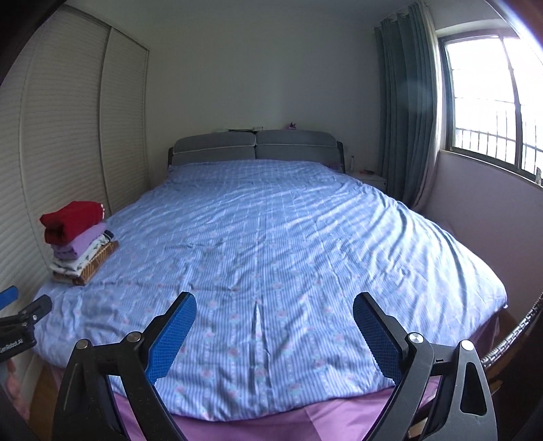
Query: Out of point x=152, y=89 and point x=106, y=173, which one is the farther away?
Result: point x=152, y=89
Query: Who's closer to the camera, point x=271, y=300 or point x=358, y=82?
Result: point x=271, y=300
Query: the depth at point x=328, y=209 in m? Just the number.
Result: 0.91
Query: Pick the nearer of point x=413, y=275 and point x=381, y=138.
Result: point x=413, y=275
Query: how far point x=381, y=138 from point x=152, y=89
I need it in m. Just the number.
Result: 2.88
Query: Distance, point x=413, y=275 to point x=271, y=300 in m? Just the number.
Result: 0.40
